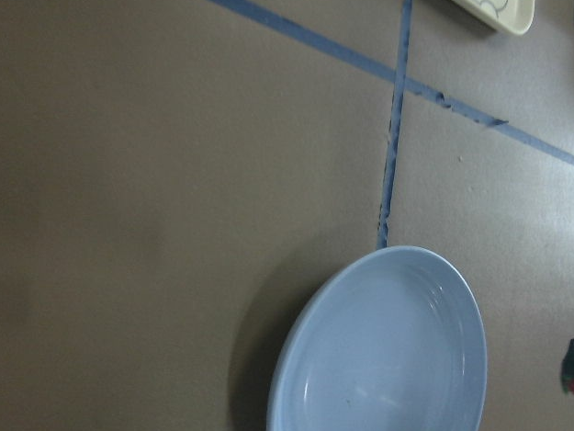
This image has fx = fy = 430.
which one is more distant the spot at (463, 365) or the spot at (248, 180)
spot at (463, 365)
